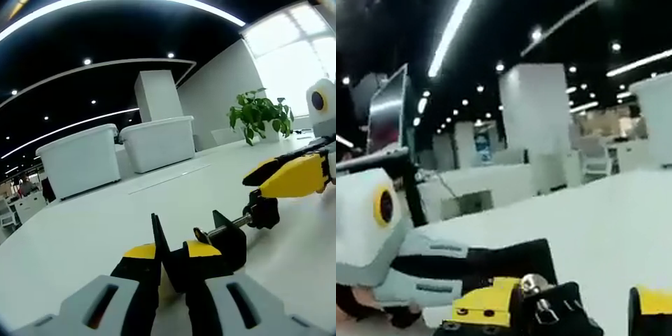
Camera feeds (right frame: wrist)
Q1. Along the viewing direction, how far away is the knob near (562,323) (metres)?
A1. ~0.10 metres

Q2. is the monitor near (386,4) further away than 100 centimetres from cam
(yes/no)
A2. No

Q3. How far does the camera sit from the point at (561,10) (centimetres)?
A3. ~350 centimetres

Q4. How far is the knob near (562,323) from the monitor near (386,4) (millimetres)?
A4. ~888 millimetres

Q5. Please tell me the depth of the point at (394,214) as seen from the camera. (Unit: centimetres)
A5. ~19 centimetres

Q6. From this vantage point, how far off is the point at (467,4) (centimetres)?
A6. ~267 centimetres

